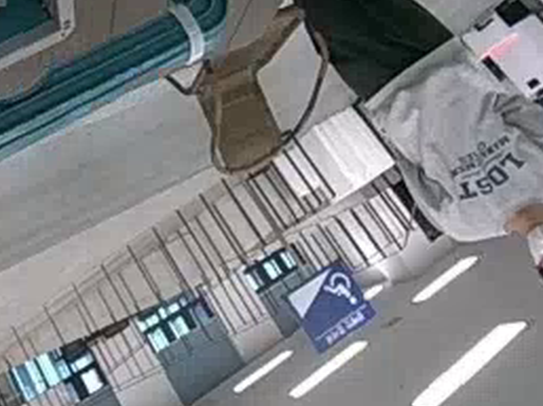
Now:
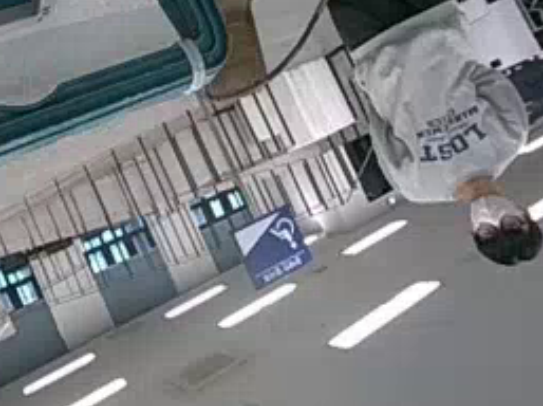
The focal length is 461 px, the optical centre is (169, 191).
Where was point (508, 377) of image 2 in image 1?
out of view
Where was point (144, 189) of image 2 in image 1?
[192, 260]
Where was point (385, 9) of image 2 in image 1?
[390, 58]
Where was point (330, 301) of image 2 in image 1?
[407, 356]
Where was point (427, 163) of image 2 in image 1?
[468, 200]
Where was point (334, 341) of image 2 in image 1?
[418, 402]
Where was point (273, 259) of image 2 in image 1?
[333, 317]
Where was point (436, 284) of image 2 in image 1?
[521, 324]
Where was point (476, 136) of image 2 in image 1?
[514, 165]
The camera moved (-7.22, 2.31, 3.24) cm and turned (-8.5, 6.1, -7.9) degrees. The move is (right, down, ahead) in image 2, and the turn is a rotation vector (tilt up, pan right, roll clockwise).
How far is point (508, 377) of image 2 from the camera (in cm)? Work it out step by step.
Same point in image 1: out of view, so can't triangulate
Estimated depth ≈ 260.5 cm
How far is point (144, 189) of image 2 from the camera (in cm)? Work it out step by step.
Same point in image 1: (192, 260)
Lens distortion: small
Without the rotation = (192, 260) rotated by (8.5, -6.1, 7.9) degrees = (138, 190)
Shift in x = 138 - 144 = -6 px, too small to triangulate
Estimated depth ≈ 466.2 cm
